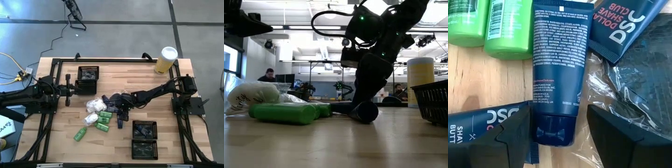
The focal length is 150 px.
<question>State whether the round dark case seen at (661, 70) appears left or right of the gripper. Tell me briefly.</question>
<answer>Hmm, right.</answer>
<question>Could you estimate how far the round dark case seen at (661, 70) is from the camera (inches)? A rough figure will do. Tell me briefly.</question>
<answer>Roughly 4 in from the viewpoint.</answer>
